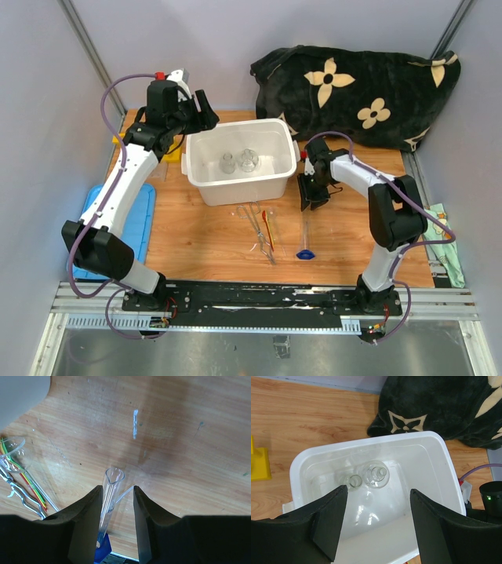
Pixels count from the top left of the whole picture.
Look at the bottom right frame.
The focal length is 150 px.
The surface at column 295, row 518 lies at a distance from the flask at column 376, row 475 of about 330 millimeters.
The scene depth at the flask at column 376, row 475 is 400 millimeters.
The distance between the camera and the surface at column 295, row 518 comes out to 72 millimeters.
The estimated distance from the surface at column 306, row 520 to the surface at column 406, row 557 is 257 millimeters.
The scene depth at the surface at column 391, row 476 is 490 millimeters.
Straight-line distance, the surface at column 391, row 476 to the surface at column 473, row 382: 311 millimeters.
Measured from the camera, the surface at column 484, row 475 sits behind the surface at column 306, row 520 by 600 millimeters.
